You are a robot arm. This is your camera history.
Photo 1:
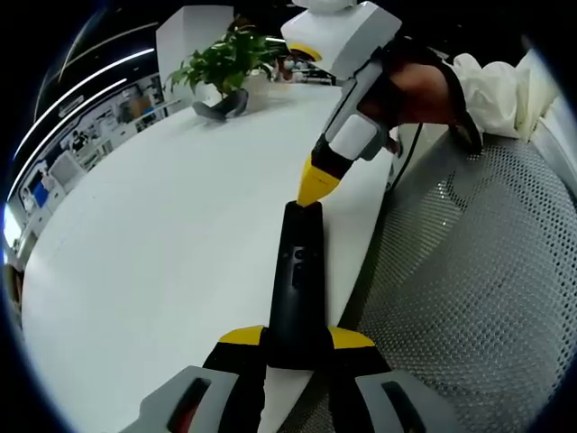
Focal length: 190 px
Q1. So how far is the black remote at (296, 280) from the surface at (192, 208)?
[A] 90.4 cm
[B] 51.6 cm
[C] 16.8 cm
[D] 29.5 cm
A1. C

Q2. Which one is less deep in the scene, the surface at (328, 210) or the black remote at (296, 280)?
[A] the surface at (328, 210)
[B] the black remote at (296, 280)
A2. B

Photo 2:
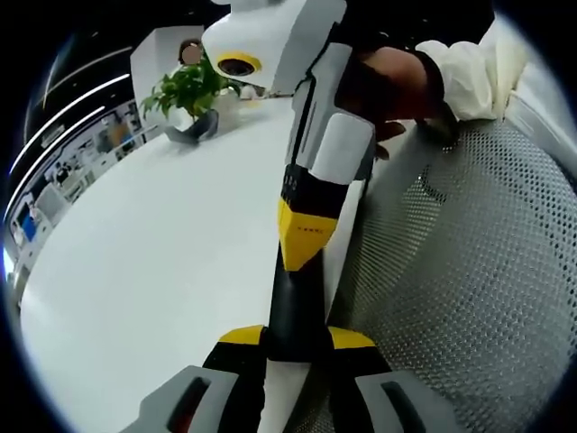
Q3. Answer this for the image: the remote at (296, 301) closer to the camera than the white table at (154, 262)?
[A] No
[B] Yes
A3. B

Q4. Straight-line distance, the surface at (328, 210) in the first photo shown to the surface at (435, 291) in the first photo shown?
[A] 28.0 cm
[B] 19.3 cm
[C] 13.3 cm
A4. C

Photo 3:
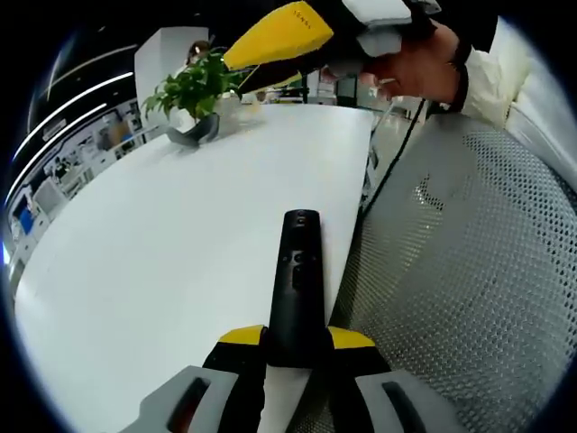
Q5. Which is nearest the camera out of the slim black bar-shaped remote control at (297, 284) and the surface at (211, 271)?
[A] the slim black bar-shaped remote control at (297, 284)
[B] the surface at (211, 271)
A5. A

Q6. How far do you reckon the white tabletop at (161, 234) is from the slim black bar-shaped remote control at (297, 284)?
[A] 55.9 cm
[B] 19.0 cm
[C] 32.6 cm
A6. B

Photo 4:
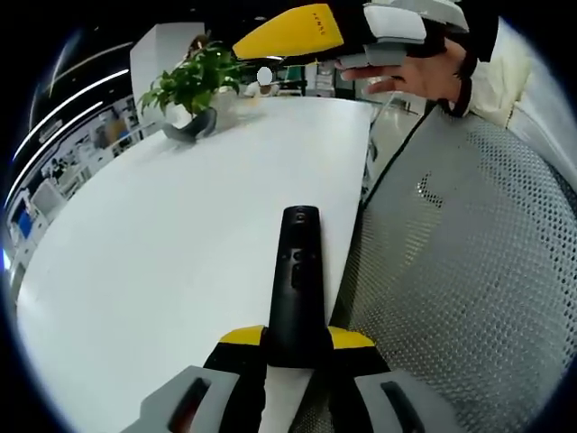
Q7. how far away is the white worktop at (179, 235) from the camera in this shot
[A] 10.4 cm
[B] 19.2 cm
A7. B

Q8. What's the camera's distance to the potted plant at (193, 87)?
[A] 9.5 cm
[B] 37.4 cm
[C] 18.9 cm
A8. B

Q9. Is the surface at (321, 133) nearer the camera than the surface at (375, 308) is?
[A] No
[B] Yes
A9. A

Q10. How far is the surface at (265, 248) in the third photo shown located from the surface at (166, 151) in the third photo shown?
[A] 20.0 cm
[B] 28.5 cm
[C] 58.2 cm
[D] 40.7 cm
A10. C

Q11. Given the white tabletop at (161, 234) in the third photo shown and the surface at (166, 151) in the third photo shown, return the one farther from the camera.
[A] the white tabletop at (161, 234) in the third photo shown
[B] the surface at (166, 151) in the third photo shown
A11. B

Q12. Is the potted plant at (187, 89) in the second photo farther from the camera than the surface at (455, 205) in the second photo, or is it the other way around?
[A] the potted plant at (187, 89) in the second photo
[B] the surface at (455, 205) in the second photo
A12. A

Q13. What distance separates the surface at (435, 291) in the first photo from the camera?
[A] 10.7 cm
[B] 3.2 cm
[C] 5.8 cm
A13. A

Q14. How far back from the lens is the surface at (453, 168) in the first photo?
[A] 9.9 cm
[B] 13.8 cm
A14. B

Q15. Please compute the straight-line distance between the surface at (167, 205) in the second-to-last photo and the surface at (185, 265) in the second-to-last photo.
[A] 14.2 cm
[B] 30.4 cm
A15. A

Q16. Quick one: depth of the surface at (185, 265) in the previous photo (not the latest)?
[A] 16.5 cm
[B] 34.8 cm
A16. A

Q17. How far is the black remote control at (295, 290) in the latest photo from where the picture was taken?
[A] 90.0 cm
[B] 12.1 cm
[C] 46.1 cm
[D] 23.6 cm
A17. B

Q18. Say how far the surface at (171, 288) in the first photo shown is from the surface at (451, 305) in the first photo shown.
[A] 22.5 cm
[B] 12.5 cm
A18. A

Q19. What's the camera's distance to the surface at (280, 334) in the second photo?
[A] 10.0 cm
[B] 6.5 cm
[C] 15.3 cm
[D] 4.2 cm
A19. A

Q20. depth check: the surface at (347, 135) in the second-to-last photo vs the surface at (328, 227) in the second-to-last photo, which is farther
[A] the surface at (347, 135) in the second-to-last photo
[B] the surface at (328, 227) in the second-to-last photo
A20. A

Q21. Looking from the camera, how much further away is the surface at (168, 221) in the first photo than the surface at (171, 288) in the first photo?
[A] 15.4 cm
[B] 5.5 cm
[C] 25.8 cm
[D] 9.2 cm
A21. B

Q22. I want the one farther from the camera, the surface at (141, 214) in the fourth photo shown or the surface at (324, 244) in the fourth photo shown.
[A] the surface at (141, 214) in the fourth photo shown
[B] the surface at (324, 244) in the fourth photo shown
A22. A

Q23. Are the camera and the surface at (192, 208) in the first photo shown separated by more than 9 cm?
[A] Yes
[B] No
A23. A

